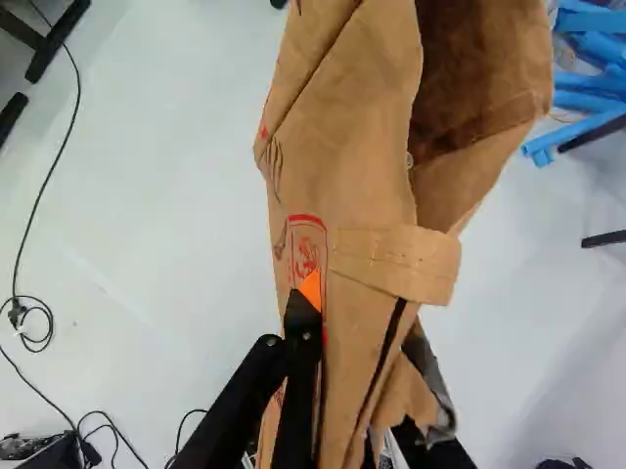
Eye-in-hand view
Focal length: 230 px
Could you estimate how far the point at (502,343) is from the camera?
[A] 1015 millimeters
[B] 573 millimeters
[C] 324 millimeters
[A]
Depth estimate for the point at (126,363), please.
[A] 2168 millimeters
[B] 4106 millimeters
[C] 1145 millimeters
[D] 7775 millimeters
[C]
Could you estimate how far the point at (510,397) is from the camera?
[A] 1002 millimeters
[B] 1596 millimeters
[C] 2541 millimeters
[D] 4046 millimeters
[A]
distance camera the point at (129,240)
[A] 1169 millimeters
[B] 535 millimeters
[A]
